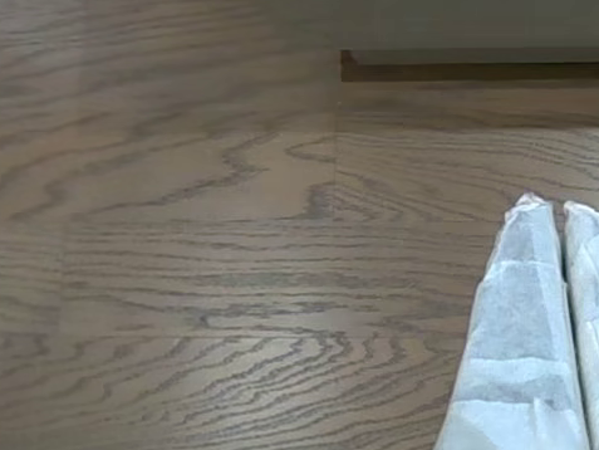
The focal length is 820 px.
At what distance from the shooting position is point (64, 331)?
0.960 meters

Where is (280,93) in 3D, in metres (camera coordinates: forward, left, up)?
(0.961, 0.016, 0.148)

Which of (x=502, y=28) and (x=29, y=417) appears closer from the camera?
(x=502, y=28)

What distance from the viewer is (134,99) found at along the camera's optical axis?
1001 millimetres

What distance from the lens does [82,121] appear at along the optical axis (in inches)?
39.76

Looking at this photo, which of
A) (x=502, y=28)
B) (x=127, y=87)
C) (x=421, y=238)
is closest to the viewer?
(x=502, y=28)

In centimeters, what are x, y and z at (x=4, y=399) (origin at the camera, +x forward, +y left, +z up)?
(95.9, 30.9, -19.0)

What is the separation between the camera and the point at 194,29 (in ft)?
3.293

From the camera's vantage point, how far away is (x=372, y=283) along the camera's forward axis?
89.0 centimetres

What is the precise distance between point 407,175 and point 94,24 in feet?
1.345

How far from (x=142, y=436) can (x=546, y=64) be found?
1.961ft

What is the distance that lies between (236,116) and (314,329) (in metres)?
0.260

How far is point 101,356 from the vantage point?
943 mm

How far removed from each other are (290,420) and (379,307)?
152 millimetres

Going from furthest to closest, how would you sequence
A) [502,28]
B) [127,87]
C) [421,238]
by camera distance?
[127,87]
[421,238]
[502,28]

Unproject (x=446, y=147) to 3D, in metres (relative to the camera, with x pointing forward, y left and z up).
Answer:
(0.902, -0.164, 0.086)

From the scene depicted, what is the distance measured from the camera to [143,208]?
3.180 ft

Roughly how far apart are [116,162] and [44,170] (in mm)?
82

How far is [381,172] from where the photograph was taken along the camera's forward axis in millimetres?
913

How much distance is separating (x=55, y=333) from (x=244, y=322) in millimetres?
207

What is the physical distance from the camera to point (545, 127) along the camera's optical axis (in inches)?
34.64

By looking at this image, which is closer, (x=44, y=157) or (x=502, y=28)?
(x=502, y=28)
